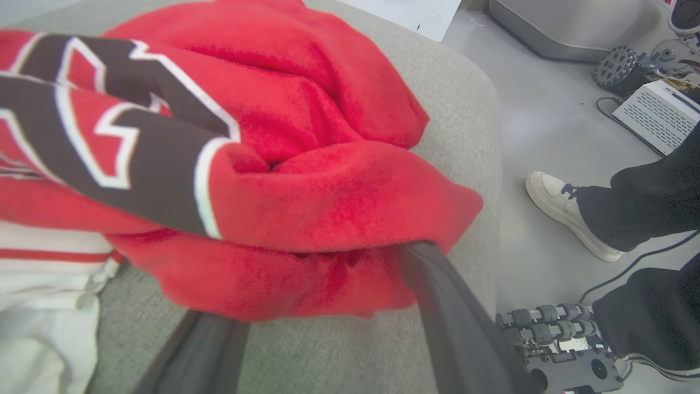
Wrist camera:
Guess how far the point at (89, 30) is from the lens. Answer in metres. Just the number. 0.217
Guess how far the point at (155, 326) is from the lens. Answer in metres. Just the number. 0.104
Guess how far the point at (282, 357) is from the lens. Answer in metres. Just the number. 0.113
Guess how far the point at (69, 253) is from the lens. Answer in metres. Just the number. 0.096
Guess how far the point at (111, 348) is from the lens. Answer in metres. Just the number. 0.097
